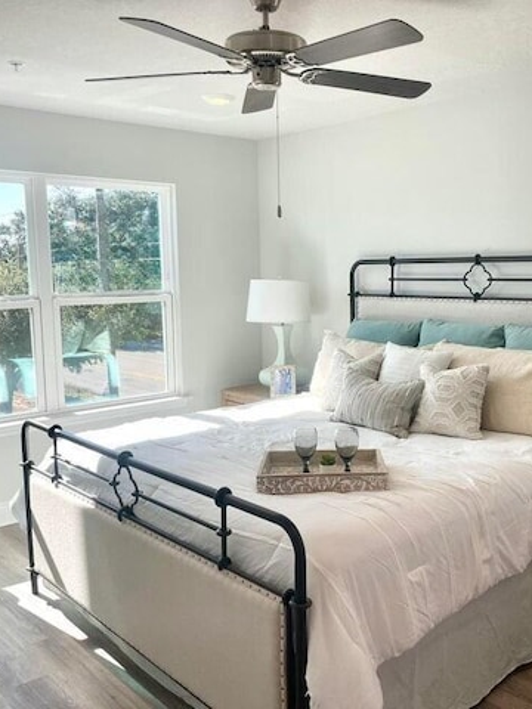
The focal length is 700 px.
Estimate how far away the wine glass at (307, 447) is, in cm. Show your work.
Opposite edges: (306, 427), (306, 472)
Physical size ≈ 16.0 cm
Size in pixels = 472 − 427 = 45 px
Depth = focal length × physical size ÷ size in pixels = 700 × 16.0 ÷ 45 = 248.9 cm
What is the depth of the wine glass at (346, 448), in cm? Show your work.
Opposite edges: (348, 425), (345, 472)
Physical size ≈ 16.7 cm
Size in pixels = √((348 − 345)² + (472 − 425)²) = 47 px
Depth = focal length × physical size ÷ size in pixels = 700 × 16.7 ÷ 47 = 248.7 cm
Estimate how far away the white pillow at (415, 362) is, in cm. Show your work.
Opposite edges: (383, 352), (451, 362)
Physical size ≈ 34.2 cm
Size in pixels = √((451 − 383)² + (362 − 352)²) = 69 px
Depth = focal length × physical size ÷ size in pixels = 700 × 34.2 ÷ 69 = 347.0 cm
